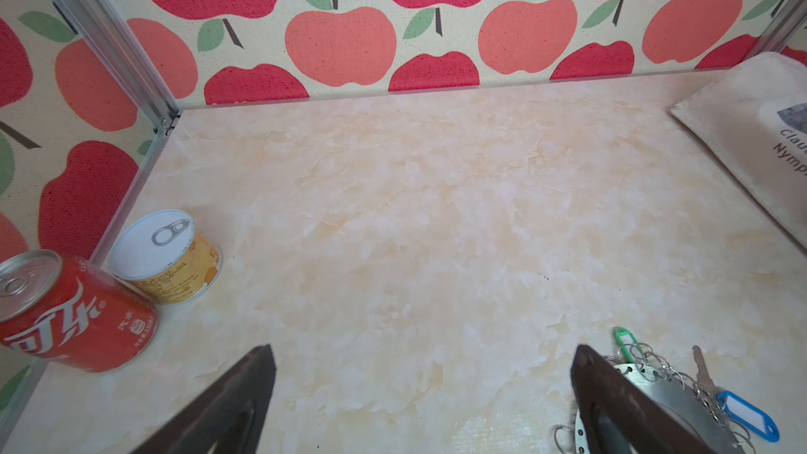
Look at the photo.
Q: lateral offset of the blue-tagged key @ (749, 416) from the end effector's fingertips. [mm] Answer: Right by 300 mm
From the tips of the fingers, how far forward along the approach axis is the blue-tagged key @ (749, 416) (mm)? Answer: Approx. 96 mm
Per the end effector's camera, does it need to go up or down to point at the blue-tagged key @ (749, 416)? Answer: Down
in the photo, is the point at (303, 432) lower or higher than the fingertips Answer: Lower
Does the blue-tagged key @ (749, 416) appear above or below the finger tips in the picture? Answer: Below
